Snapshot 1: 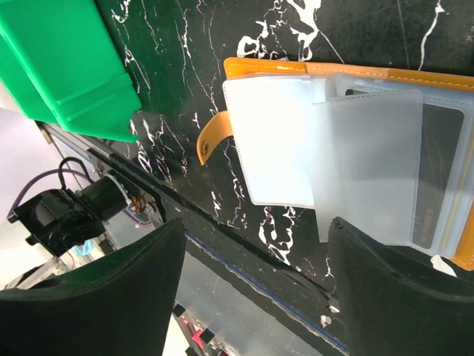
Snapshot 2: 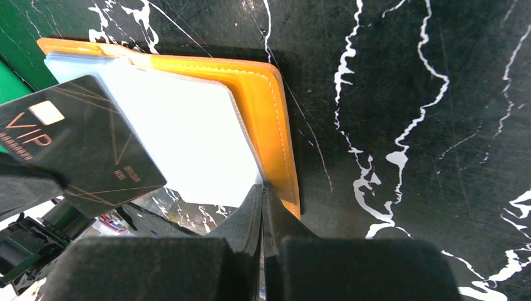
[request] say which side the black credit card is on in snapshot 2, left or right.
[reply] left
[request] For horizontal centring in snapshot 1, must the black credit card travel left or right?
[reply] left
